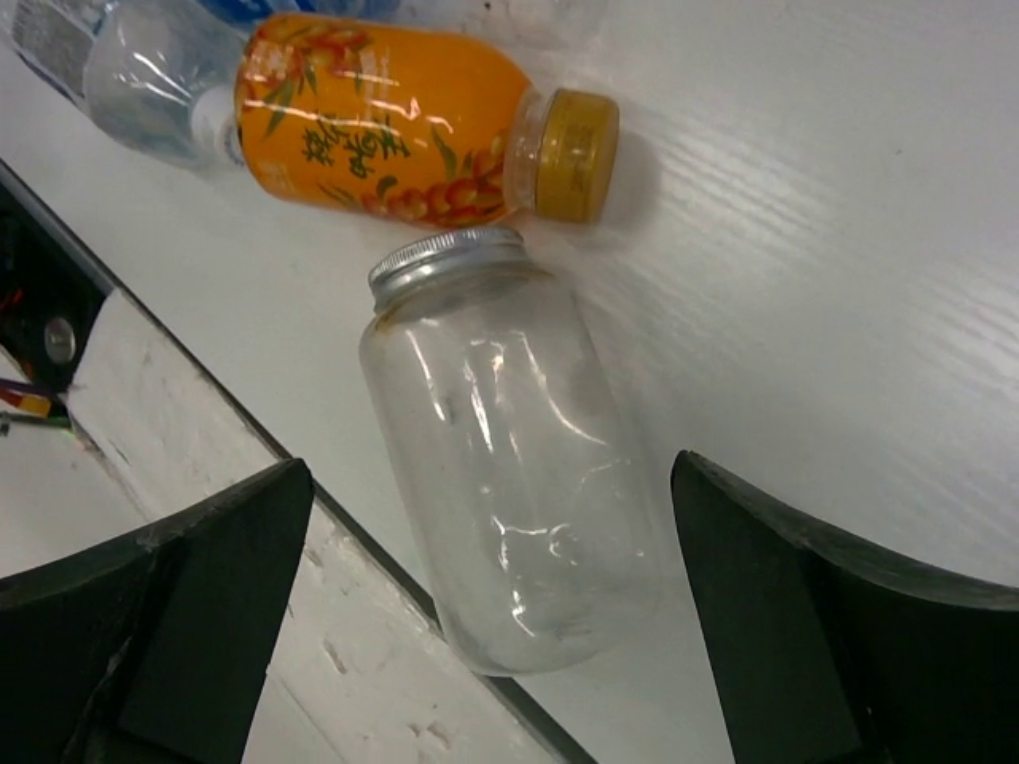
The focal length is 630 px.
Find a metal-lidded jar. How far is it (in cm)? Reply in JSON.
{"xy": [521, 486], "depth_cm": 19.3}
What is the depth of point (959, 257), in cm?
17.1
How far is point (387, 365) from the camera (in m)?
0.19
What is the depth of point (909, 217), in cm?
17.6
